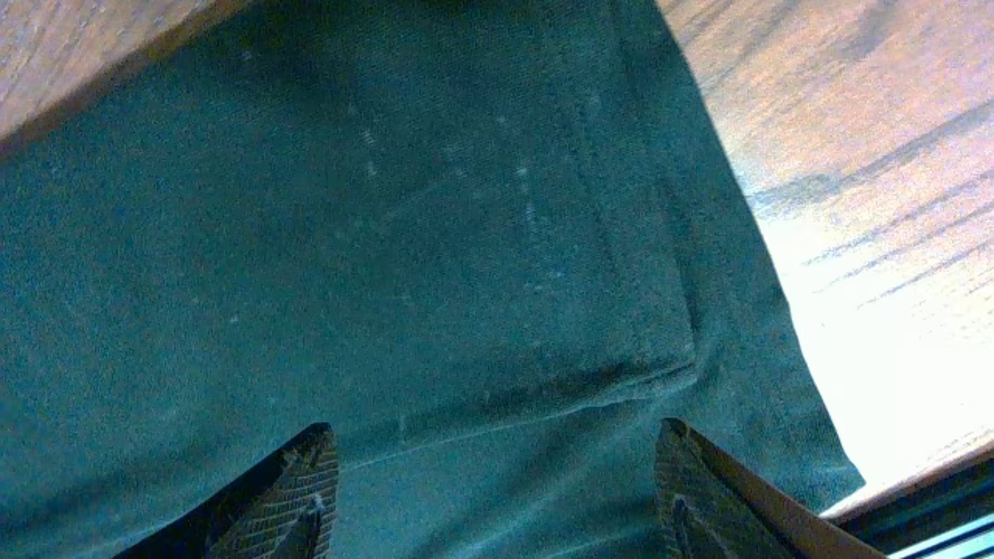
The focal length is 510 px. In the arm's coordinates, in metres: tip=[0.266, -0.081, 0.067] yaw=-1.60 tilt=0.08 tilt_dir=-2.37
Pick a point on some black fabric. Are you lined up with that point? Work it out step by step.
Black fabric: pixel (389, 227)
Where the gripper would land: (479, 271)
Gap right in the image ~ -0.028 m
Gap up in the image ~ 0.016 m
Image right, in the arm's axes = (cos(yaw), sin(yaw)) = (cos(-1.60), sin(-1.60)) = (-0.029, -1.000)
Image up, in the arm's axes = (-sin(yaw), cos(yaw)) = (1.000, -0.029)
Move = gap right * image right + gap up * image up = -0.028 * (-0.029, -1.000) + 0.016 * (1.000, -0.029) = (0.017, 0.028) m
Target = tip + move = (0.266, -0.081) + (0.017, 0.028) = (0.283, -0.053) m
Length of the move = sqrt(0.017**2 + 0.028**2) = 0.033 m
Lined up (within 0.02 m)? 0.033 >= 0.02, so no
